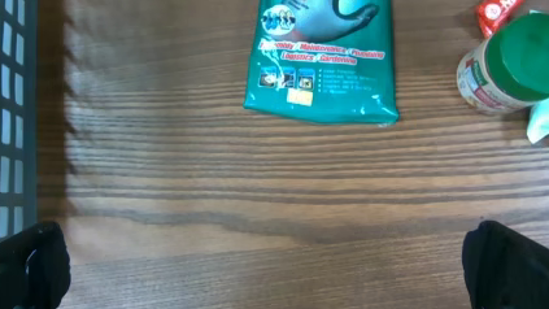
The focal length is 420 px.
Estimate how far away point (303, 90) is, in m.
0.377
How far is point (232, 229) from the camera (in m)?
0.371
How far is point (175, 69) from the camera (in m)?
0.406
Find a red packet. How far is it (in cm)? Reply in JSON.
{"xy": [500, 4], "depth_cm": 40.3}
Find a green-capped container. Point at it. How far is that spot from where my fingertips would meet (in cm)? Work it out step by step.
Where the fingertips would meet: pixel (268, 243), depth: about 9.5 cm
Green-capped container: pixel (523, 66), depth: about 31.1 cm
Forward = object depth - fingertip depth = 31.1 - 9.5 = 21.6 cm
Right of the fingertips: about 18.7 cm
Down from the fingertips: about -5.4 cm
Total distance = sqrt(forward^2 + right^2 + down^2) = sqrt(21.6^2 + 18.7^2 + (-5.4)^2) = 29.1 cm
